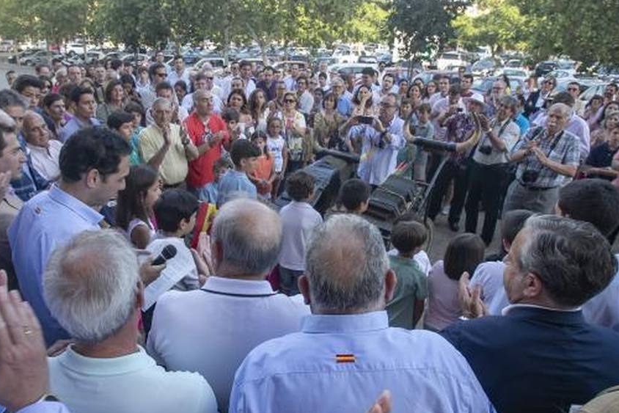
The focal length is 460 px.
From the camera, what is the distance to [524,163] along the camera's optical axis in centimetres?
551

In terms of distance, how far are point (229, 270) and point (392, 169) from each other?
5.16 m

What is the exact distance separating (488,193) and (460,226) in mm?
980

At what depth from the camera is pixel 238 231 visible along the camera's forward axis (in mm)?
1952

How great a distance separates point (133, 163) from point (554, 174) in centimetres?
448

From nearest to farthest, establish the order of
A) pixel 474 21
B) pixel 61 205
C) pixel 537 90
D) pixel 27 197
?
pixel 61 205
pixel 27 197
pixel 537 90
pixel 474 21

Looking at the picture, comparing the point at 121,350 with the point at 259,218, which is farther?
the point at 259,218

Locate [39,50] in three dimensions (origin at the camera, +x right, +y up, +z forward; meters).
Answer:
(-24.23, 13.98, 39.65)

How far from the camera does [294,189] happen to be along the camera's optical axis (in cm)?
390

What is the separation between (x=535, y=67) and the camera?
77.3 feet

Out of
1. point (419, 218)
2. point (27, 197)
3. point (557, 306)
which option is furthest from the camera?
point (419, 218)

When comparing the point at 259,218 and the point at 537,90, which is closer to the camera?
the point at 259,218

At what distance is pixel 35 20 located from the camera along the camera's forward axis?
31644 mm

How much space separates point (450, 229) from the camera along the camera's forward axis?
7142 millimetres

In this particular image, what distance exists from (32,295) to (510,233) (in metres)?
3.00

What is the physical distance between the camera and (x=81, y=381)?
137cm

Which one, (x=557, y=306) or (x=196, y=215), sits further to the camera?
(x=196, y=215)

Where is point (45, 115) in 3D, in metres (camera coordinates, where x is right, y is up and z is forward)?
(-3.41, 1.17, 5.69)

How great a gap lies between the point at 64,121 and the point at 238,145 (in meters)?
2.85

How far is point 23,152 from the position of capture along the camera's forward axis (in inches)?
150

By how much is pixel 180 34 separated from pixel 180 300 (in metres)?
19.1

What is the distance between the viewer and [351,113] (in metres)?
8.57

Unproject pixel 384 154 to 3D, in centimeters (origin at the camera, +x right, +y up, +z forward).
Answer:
(106, 75, 682)
